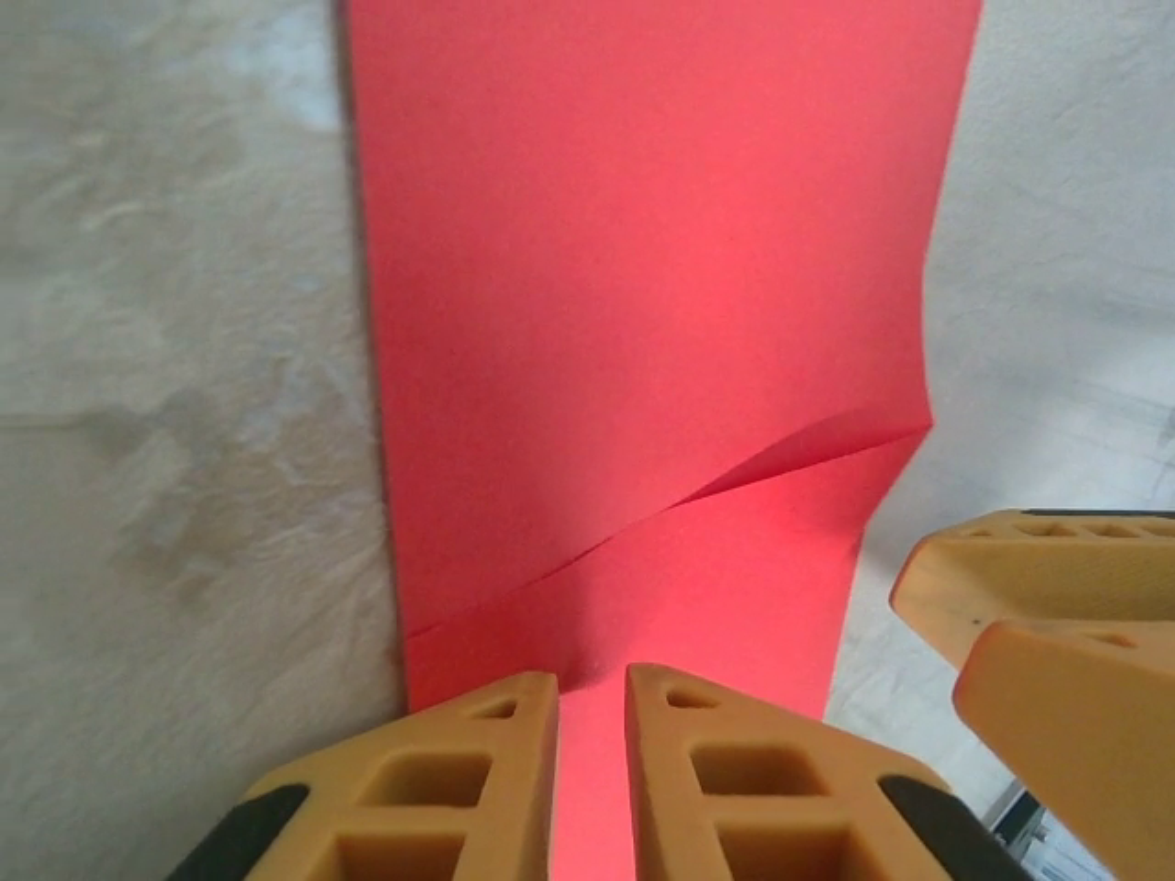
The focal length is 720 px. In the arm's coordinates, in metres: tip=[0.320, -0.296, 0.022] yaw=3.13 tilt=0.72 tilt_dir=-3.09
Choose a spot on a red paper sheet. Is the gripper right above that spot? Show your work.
Red paper sheet: at (650, 211)
Where the gripper would land: (567, 681)
Gap right in the image ≈ 0.010 m
Gap up in the image ≈ 0.060 m
Image right, in the arm's axes = (cos(yaw), sin(yaw)) = (cos(3.13), sin(3.13)) = (-1.000, 0.012)
Image up, in the arm's axes = (-sin(yaw), cos(yaw)) = (-0.012, -1.000)
Move = gap right × image right + gap up × image up = 0.010 × (-1.000, 0.012) + 0.060 × (-0.012, -1.000) = (-0.011, -0.060) m
Goal = tip + move = (0.320, -0.296) + (-0.011, -0.060) = (0.309, -0.356) m
Length of the move = √((-0.011)² + (-0.060)²) = 0.061 m
Lined up (within 0.02 m)? 0.061 ≥ 0.02, so no
